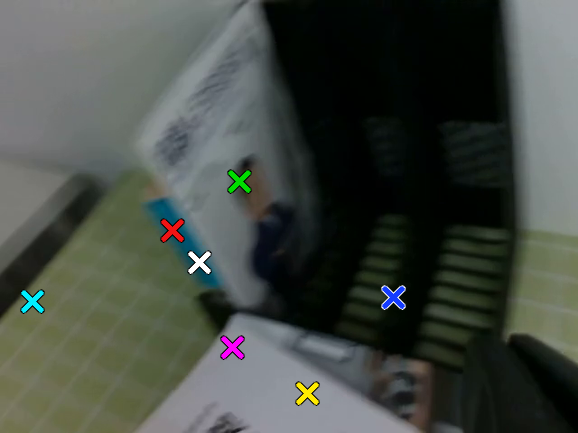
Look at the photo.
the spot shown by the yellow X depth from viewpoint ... 37.7 centimetres.
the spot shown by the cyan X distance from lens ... 67.7 centimetres.
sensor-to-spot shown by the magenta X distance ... 42.7 centimetres.
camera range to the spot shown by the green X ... 44.9 centimetres.
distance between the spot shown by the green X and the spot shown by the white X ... 7.5 centimetres.
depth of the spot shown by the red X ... 42.2 centimetres.
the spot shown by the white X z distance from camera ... 44.7 centimetres.
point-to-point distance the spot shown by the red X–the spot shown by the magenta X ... 10.3 centimetres.
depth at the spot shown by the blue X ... 55.6 centimetres.
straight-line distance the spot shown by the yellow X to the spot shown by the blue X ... 20.8 centimetres.
